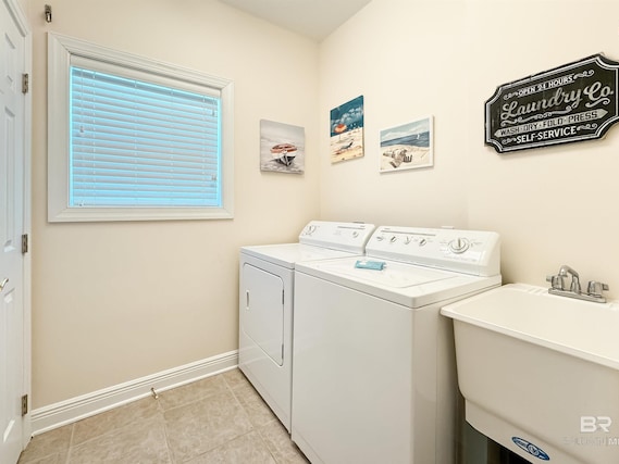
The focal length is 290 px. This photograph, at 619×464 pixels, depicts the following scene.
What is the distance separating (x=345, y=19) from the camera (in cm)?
234

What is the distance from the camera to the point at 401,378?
0.96 meters

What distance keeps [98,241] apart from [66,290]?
32 centimetres

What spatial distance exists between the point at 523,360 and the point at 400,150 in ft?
4.78

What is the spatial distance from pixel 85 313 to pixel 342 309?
160 centimetres

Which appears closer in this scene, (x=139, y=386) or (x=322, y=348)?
(x=322, y=348)

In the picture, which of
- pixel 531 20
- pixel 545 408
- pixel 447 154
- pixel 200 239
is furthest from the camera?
pixel 200 239

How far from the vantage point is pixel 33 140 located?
153cm

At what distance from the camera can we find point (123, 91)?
182 centimetres

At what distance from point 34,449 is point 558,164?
2.91 metres

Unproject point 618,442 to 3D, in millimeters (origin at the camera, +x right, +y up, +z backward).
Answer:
(738, -504, -696)

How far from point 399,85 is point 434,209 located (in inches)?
35.3

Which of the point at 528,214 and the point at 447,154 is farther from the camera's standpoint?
the point at 447,154

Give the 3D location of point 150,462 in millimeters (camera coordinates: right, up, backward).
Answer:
(-783, -1135, -1391)

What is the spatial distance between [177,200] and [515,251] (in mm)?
2071

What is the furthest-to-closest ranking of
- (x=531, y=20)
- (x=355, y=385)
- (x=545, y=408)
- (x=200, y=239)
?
(x=200, y=239), (x=531, y=20), (x=355, y=385), (x=545, y=408)

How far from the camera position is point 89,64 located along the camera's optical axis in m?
1.70

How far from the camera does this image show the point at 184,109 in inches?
79.9

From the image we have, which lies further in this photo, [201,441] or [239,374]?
[239,374]

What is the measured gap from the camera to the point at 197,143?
2.08 metres

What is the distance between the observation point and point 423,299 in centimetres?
96

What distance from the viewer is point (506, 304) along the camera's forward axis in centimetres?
119

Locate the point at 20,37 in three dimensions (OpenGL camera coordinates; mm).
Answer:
(-1432, 964, -1384)
